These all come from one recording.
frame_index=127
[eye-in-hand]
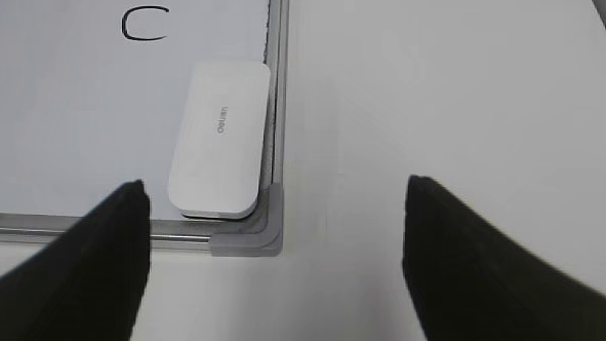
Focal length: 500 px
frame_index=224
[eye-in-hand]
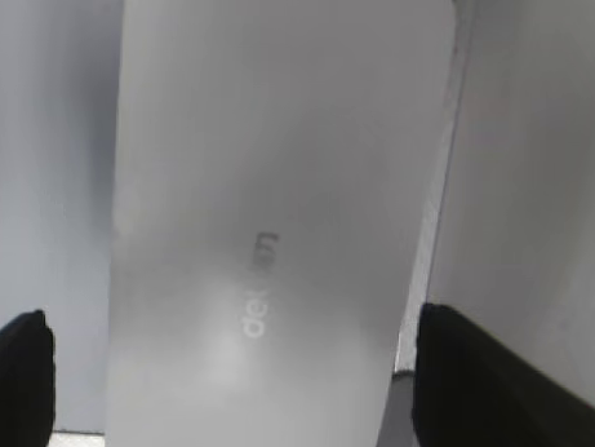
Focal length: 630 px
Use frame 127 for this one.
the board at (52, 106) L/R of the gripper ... Left
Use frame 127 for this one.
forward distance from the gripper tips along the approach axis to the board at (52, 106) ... 27.3 cm
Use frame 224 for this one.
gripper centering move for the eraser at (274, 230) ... Right 1.0 cm / up 1.5 cm
